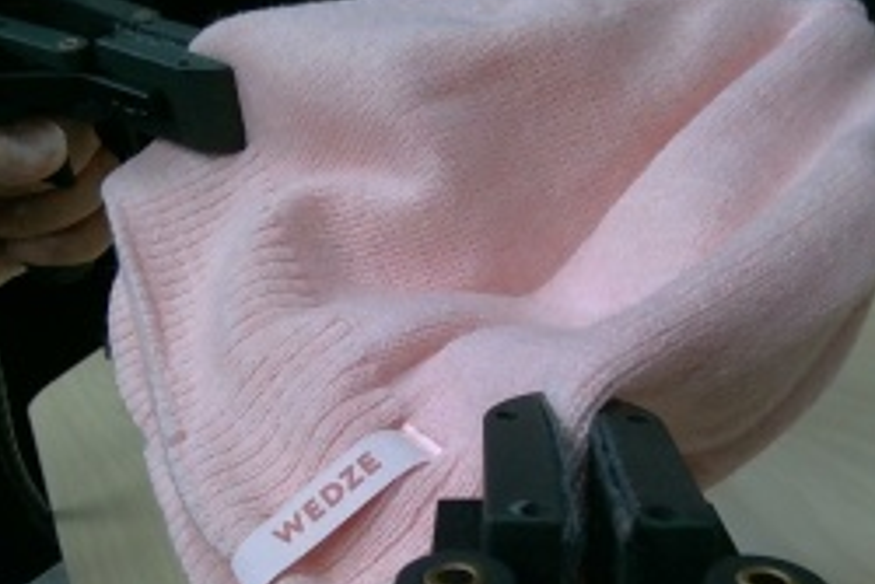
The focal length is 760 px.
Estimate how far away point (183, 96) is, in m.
0.195
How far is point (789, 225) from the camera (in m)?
0.137
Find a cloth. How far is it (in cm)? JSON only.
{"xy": [586, 187], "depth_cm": 18.4}
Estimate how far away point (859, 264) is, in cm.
14.2
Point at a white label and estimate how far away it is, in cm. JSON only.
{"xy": [390, 452], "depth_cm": 13.8}
